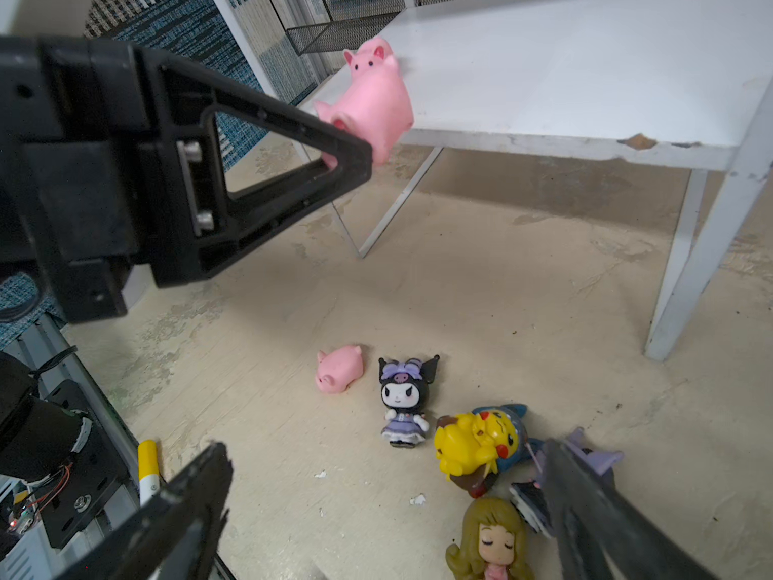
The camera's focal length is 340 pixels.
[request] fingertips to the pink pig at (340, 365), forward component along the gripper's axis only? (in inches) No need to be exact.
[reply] 7
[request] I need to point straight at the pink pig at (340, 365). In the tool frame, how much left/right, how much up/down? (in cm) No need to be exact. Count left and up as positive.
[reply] 4, -11
